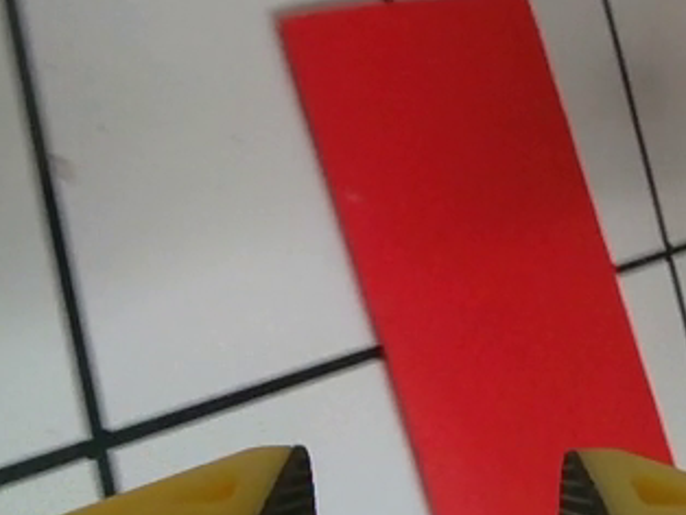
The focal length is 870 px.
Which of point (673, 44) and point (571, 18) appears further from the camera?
point (673, 44)

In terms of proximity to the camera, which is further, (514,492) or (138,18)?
(514,492)

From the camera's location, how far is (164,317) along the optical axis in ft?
0.63

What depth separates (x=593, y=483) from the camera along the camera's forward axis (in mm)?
82

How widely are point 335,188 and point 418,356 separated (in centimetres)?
4.9

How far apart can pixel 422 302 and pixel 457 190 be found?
0.113 ft

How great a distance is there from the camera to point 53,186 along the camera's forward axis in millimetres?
181

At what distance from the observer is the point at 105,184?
18.7 centimetres

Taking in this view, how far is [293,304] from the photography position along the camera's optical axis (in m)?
0.21

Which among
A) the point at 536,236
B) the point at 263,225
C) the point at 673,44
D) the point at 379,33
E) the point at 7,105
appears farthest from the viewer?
the point at 673,44

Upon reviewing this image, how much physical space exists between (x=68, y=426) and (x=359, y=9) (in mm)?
126

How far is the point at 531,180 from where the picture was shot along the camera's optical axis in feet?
0.85

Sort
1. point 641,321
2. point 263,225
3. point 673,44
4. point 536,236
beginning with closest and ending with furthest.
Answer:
point 263,225 → point 536,236 → point 641,321 → point 673,44

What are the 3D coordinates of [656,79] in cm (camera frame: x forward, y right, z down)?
(30.2, 11.4, -6.5)

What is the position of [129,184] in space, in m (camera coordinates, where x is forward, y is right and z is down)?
(0.190, -0.045, -0.016)

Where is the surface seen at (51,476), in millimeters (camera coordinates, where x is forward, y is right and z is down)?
(175, -55, 41)

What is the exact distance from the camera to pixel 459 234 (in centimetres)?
24.0

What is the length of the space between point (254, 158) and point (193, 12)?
37mm

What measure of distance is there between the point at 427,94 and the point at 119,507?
17.8cm

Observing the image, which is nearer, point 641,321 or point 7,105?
point 7,105

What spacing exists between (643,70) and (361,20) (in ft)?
0.41

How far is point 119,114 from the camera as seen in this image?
190 millimetres

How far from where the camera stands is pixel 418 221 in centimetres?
23.2
